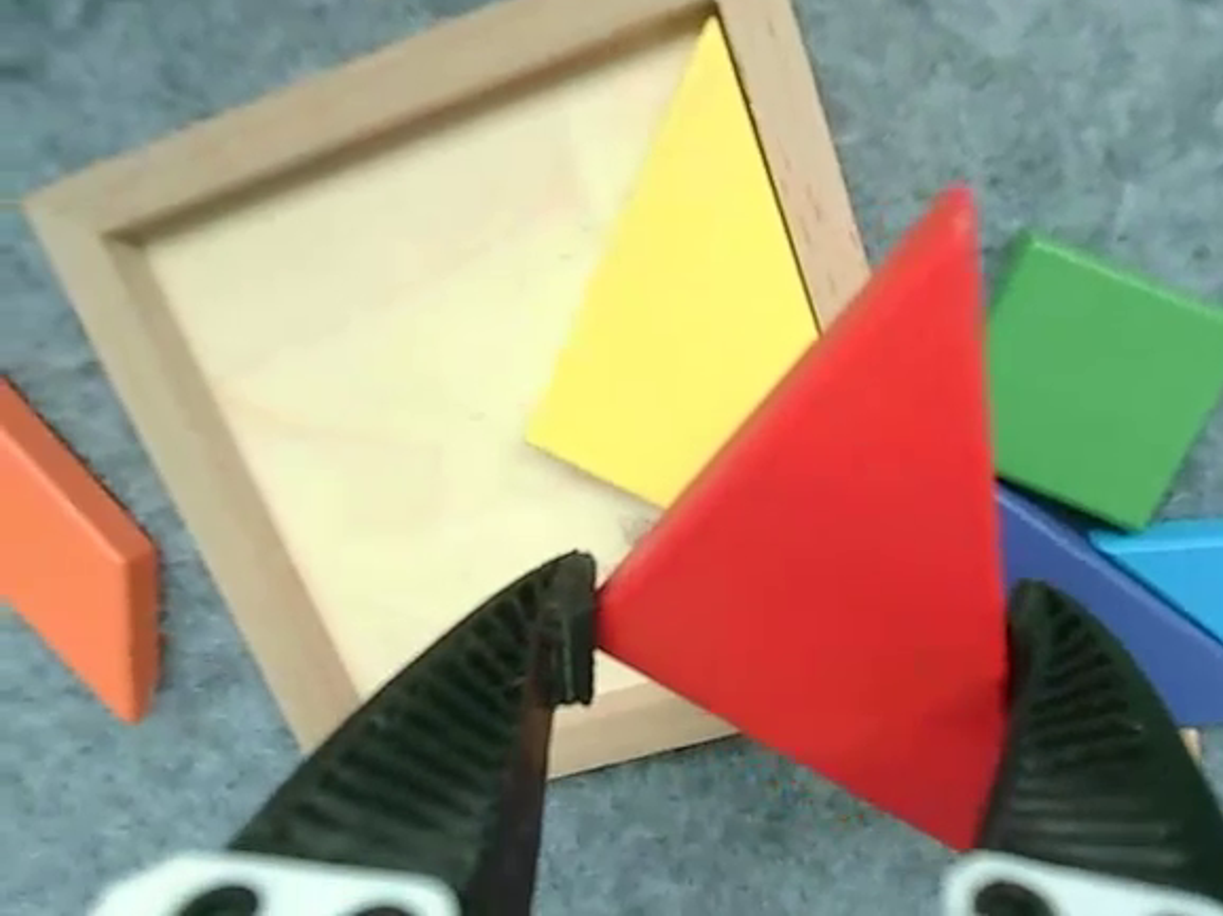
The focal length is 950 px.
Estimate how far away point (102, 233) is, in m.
0.150
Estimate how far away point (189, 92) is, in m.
0.152
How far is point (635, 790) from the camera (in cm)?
17.7
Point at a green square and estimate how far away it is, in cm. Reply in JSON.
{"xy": [1111, 377], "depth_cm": 13.7}
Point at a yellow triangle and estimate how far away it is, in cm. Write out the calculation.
Pixel: (678, 314)
Endpoints: (612, 230), (815, 321)
Apparent size = sqrt((815 - 612)**2 + (321 - 230)**2) = 222 px
Physical size ~ 3.3 cm
Distance from the camera = focal length * physical size / apparent size = 950 * 3.3 / 222 = 14.1 cm
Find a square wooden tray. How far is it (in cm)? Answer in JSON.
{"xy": [214, 515], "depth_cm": 16.7}
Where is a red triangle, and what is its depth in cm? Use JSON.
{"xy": [836, 559], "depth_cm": 10.7}
